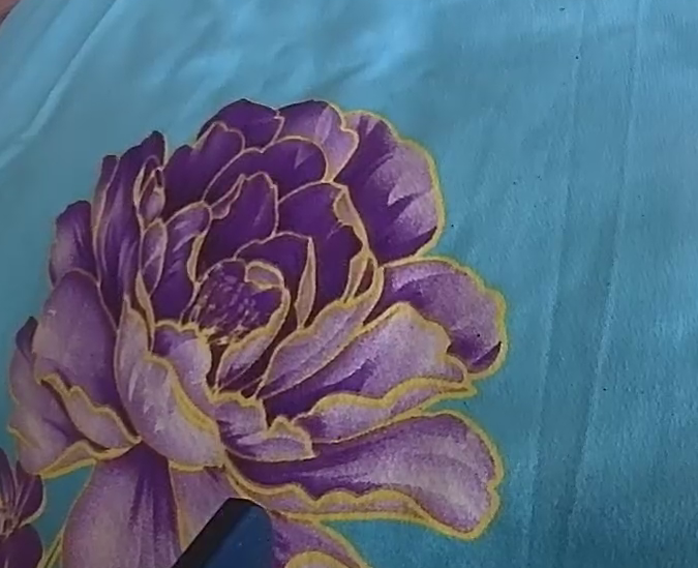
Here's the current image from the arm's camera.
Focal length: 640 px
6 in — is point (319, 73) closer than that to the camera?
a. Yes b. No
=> b
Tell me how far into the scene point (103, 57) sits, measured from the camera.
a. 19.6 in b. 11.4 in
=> b
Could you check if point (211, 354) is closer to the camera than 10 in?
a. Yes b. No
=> a
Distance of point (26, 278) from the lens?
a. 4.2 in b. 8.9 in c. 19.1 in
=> b
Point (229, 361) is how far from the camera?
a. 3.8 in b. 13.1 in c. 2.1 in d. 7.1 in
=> d
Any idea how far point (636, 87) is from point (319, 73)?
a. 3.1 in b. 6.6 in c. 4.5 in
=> c
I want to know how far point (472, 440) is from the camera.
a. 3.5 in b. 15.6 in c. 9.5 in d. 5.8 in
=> d
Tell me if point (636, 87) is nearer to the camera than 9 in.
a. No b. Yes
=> b
